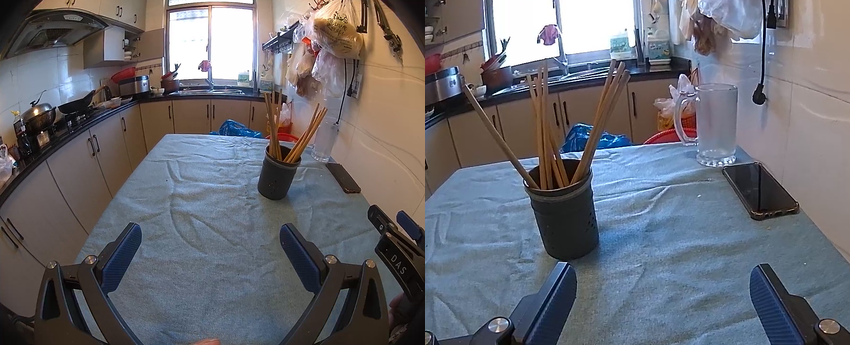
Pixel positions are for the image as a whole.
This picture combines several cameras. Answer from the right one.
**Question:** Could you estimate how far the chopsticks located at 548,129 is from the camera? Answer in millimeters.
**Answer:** 343

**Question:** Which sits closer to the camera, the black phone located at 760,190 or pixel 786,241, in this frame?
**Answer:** pixel 786,241

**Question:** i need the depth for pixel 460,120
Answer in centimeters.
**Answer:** 144.7

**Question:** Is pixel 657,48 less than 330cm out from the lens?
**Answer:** yes

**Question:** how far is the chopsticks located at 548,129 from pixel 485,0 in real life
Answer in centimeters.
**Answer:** 206.7

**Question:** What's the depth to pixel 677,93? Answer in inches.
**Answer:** 48.7

